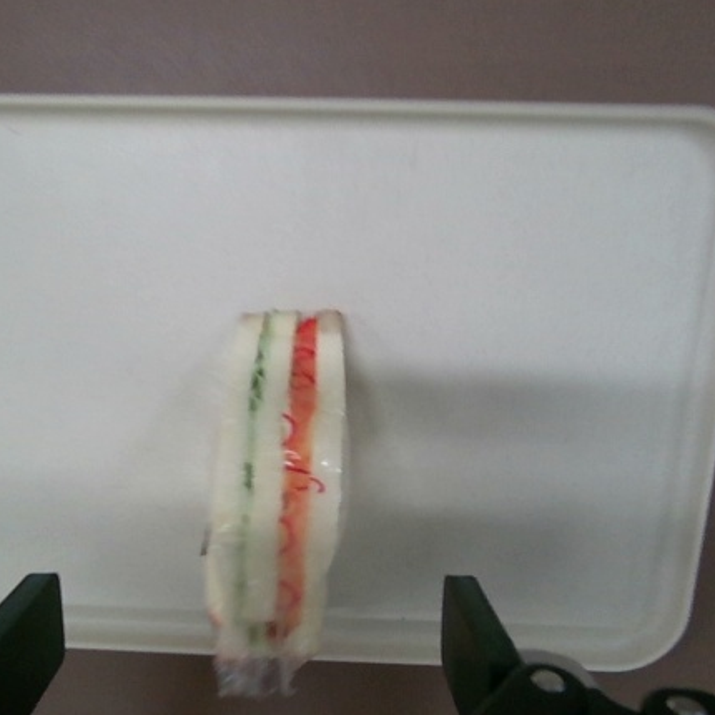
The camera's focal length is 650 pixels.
Looking at the image, how far left or right of the fingertips is the tray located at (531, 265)?

Approximately 11.4 centimeters to the right.

Does the hand have to go higher or lower in its camera image to point at the tray?

It's up.

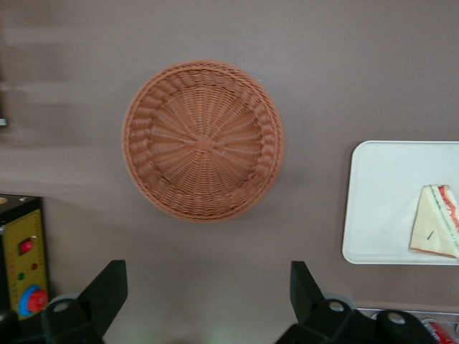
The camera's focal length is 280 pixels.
Looking at the image, how far left or right of the fingertips is the basket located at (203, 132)?

Approximately 4.0 centimeters to the left.

Does the hand have to go higher or lower in its camera image to point at the basket?

It's up.

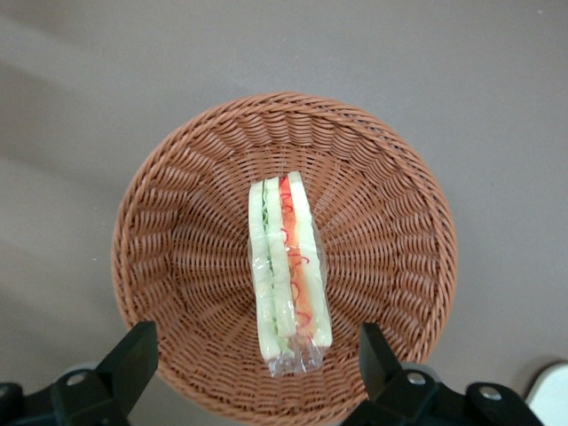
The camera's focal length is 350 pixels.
Looking at the image, how far left or right of the fingertips is the basket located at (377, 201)?

Approximately 9.9 centimeters to the right.

Does the hand have to go higher or lower in its camera image to point at the basket?

It's up.

